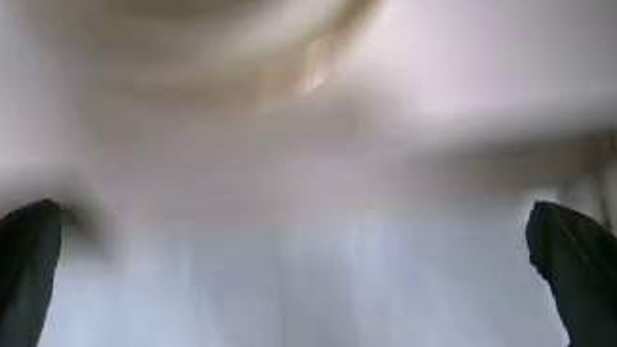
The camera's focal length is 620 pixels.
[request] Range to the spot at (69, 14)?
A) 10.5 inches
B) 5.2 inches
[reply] A
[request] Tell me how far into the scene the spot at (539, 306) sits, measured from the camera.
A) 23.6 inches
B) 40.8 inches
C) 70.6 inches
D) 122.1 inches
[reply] A
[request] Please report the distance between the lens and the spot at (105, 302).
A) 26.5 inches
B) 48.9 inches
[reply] A
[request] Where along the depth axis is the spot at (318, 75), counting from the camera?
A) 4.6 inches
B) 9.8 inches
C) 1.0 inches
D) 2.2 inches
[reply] B
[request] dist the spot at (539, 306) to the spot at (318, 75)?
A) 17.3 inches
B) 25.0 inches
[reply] A
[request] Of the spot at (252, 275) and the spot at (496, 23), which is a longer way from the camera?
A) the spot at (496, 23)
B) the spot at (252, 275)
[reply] B
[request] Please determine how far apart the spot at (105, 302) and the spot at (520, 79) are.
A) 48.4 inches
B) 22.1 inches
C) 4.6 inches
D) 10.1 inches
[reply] B
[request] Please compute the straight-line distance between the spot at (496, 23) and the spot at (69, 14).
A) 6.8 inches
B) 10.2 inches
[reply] A
